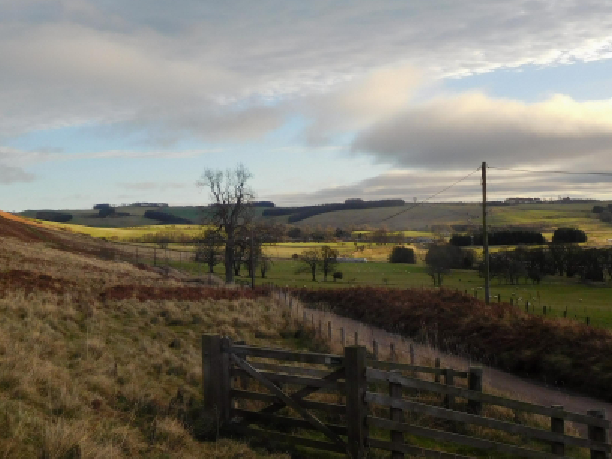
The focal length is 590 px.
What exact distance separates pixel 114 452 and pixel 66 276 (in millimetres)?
22780

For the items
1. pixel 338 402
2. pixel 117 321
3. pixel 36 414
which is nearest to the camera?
pixel 36 414

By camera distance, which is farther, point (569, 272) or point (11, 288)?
point (569, 272)

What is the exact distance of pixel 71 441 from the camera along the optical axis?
5.90 metres

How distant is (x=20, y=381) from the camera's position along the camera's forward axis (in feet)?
27.2

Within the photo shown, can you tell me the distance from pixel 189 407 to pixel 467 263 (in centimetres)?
7112

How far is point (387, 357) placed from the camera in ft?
57.5

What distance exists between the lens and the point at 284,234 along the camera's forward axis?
221 feet

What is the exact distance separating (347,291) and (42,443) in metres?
38.1

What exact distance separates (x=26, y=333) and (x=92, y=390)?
12.7 feet

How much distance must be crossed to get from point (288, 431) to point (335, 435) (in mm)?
1124

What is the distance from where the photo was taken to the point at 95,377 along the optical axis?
9685mm

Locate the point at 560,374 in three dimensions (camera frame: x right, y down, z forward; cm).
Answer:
(837, 478, 1936)

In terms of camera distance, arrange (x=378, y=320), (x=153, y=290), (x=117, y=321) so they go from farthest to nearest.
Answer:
(x=378, y=320), (x=153, y=290), (x=117, y=321)

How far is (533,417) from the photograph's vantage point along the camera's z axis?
1183 centimetres

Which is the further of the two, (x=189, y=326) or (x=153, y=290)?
(x=153, y=290)

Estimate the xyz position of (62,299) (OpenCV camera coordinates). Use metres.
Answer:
(-7.88, 2.27, 18.92)

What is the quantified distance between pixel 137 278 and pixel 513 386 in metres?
25.3

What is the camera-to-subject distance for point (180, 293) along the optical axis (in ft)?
90.8

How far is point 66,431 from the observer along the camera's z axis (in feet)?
19.7

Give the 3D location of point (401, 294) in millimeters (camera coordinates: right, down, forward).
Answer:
(6044, 4164, 37291)

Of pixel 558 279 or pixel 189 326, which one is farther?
pixel 558 279

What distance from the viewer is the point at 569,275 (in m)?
67.5
